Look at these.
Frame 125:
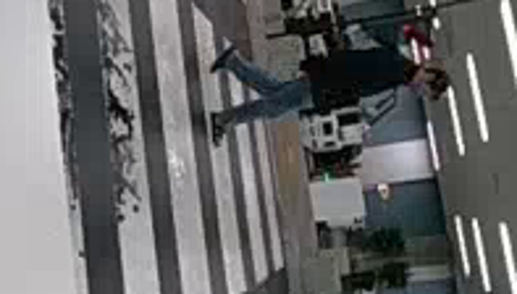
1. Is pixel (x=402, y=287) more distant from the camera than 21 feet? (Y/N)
Y
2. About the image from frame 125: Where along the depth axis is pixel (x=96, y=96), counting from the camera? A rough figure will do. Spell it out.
eight feet
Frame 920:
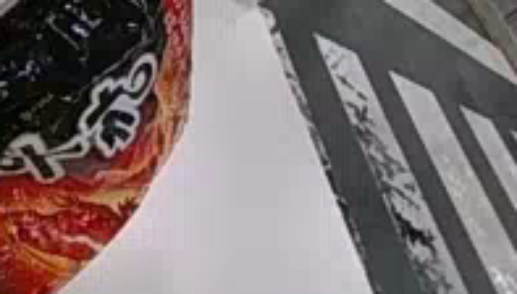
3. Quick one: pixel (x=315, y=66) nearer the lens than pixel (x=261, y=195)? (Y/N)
N
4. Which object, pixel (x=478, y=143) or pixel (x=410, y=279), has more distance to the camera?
pixel (x=478, y=143)
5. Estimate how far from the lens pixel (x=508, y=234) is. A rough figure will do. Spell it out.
eleven feet
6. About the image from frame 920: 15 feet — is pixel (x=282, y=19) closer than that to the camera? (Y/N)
Y
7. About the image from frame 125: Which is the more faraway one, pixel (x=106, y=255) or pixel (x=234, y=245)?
pixel (x=234, y=245)
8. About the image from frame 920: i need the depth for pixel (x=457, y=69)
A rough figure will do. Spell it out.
sixteen feet
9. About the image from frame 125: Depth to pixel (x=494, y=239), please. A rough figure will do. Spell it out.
thirty feet
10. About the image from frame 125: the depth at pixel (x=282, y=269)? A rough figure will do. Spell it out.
twenty-one feet
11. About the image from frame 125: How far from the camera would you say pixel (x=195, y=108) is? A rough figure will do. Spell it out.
thirteen feet
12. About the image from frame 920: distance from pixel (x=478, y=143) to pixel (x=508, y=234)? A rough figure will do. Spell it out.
three feet
